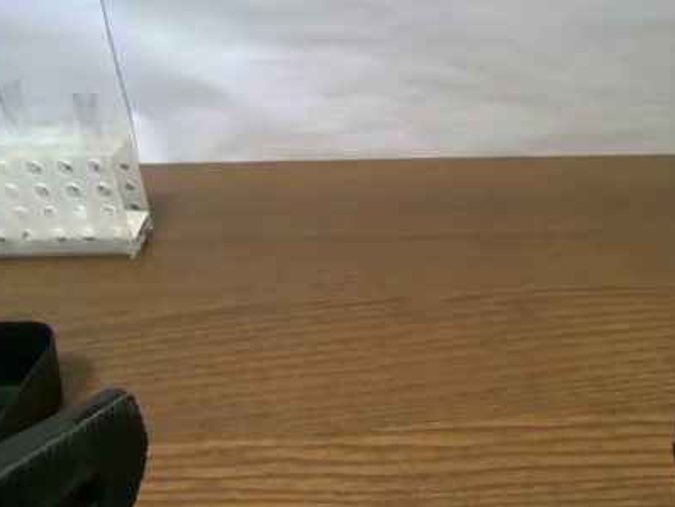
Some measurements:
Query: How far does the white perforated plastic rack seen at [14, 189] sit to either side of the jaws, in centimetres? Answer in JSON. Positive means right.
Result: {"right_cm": -31.9}
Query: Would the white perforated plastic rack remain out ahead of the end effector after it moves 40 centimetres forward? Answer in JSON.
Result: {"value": false}
